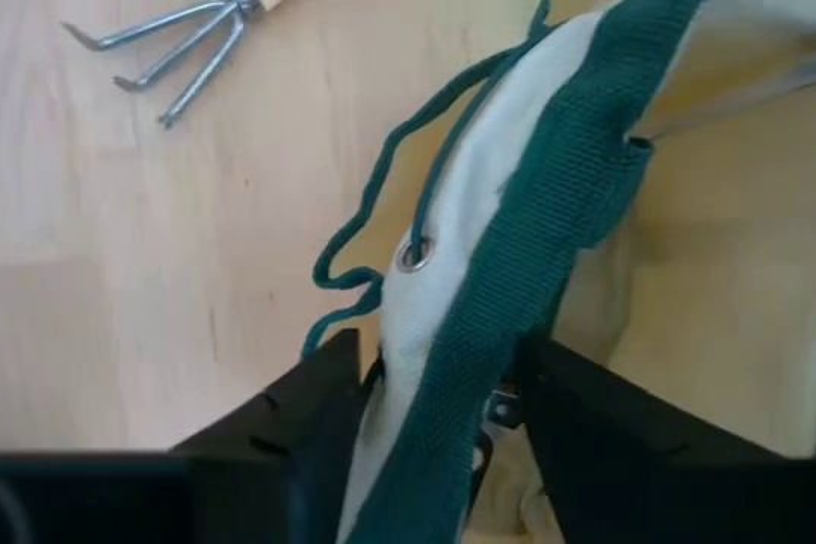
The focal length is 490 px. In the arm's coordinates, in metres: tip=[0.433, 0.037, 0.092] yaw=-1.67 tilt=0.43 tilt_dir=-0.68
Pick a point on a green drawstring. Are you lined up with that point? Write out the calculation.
Green drawstring: pixel (351, 277)
Spot straight below the gripper: (445, 351)
Gap right in the image ≈ -0.006 m
Gap up in the image ≈ 0.014 m
Image right, in the arm's axes = (cos(yaw), sin(yaw)) = (cos(-1.67), sin(-1.67)) = (-0.099, -0.995)
Image up, in the arm's axes = (-sin(yaw), cos(yaw)) = (0.995, -0.099)
Move = gap right × image right + gap up × image up = -0.006 × (-0.099, -0.995) + 0.014 × (0.995, -0.099) = (0.015, 0.005) m
New position = tip + move = (0.433, 0.037) + (0.015, 0.005) = (0.448, 0.042) m
Distance to move = √(0.015² + 0.005²) = 0.016 m
Lined up (within 0.02 m)? 0.016 < 0.02, so yes
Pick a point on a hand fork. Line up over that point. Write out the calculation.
Hand fork: pixel (189, 44)
Spot straight below the gripper: (445, 351)
Gap right in the image ≈ -0.070 m
Gap up in the image ≈ 0.104 m
Image right, in the arm's axes = (cos(yaw), sin(yaw)) = (cos(-1.67), sin(-1.67)) = (-0.099, -0.995)
Image up, in the arm's axes = (-sin(yaw), cos(yaw)) = (0.995, -0.099)
Move = gap right × image right + gap up × image up = -0.070 × (-0.099, -0.995) + 0.104 × (0.995, -0.099) = (0.110, 0.059) m
New position = tip + move = (0.433, 0.037) + (0.110, 0.059) = (0.543, 0.096) m
Distance to move = √(0.110² + 0.059²) = 0.125 m
Lined up to begin with (within 0.02 m)? 0.125 ≥ 0.02, so no
